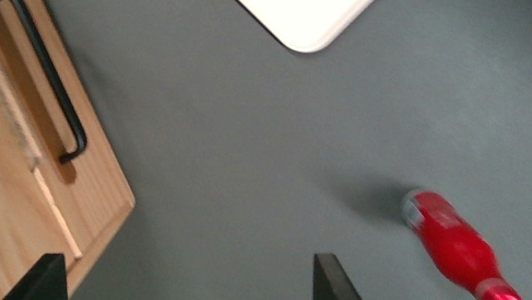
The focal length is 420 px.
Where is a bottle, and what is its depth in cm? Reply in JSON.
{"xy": [463, 253], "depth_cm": 38.2}
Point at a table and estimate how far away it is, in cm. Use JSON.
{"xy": [217, 138], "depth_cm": 51.8}
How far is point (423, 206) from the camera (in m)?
0.468
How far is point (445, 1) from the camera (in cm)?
45.4
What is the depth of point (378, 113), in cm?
48.9
